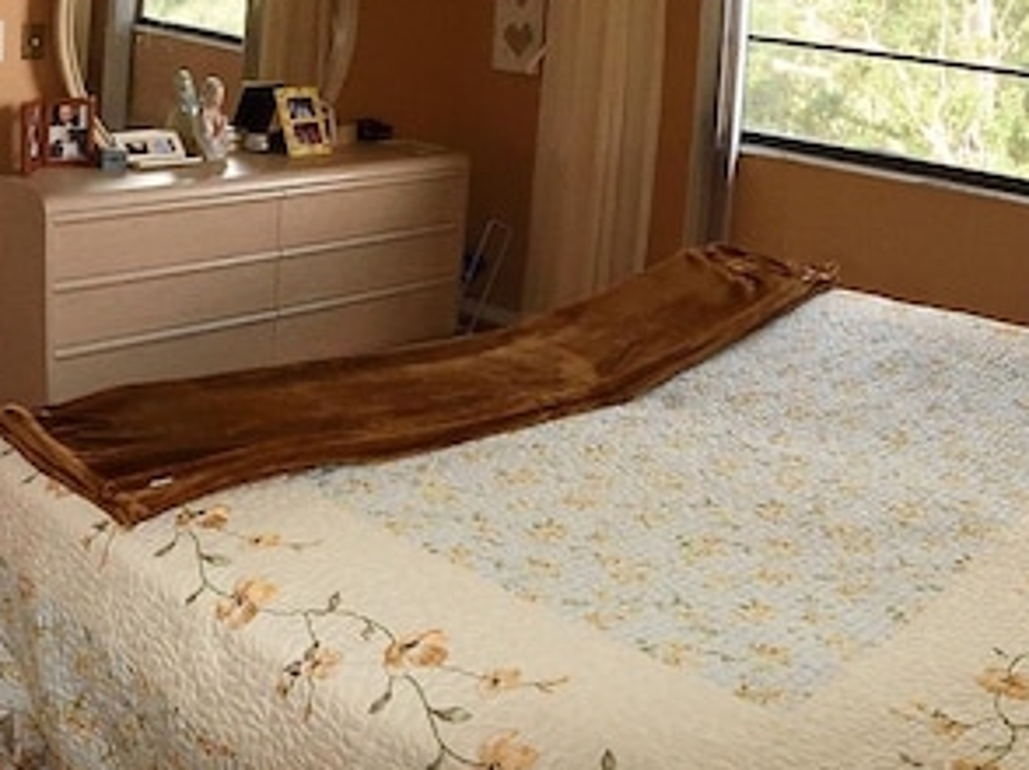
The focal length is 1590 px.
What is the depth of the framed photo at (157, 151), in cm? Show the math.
Opposite edges: (114, 133), (192, 162)
Real span ≈ 24.9 cm
Apparent span = sqrt((192 - 114)^2 + (162 - 133)^2) = 83 px
Depth = focal length * real span / apparent span = 1590 * 24.9 / 83 = 477.0 cm
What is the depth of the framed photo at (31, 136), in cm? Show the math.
Opposite edges: (31, 100), (31, 172)
Real span ≈ 20.5 cm
Apparent span = 172 - 100 = 72 px
Depth = focal length * real span / apparent span = 1590 * 20.5 / 72 = 452.7 cm
